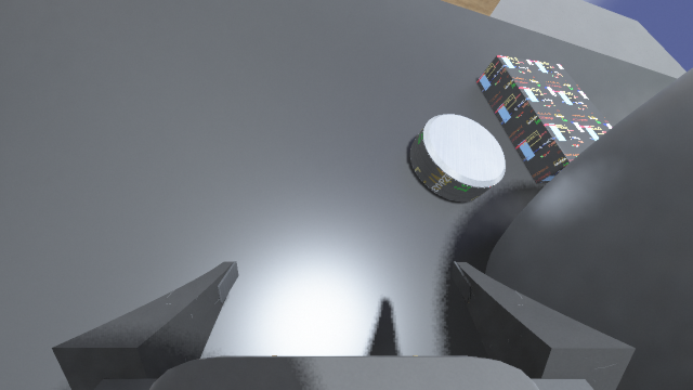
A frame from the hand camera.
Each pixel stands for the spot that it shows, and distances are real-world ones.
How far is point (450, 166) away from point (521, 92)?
17 cm
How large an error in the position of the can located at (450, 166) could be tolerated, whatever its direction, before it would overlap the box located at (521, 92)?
7 cm
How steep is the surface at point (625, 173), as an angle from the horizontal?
86°
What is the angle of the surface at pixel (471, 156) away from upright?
90°
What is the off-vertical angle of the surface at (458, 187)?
1°
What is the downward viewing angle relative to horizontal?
57°
